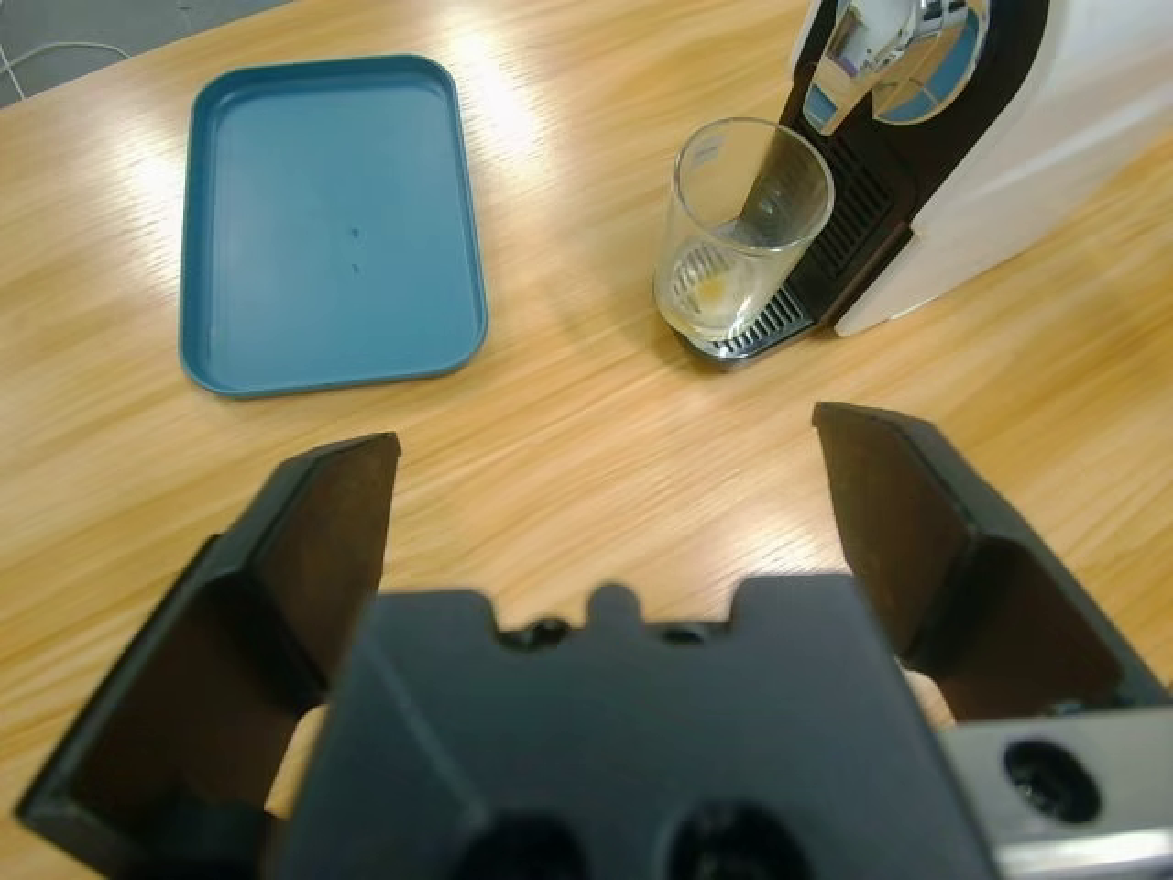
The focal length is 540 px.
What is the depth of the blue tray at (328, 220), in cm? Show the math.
Actual size ≈ 17.0 cm
Edges: (181, 239), (471, 210)
Size in pixels = √((471 − 181)² + (239 − 210)²) = 291 px
Distance from the camera = focal length × actual size / size in pixels = 540 × 17.0 / 291 = 31.5 cm
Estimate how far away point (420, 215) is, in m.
0.34
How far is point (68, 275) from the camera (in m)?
0.32
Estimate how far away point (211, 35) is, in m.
0.37
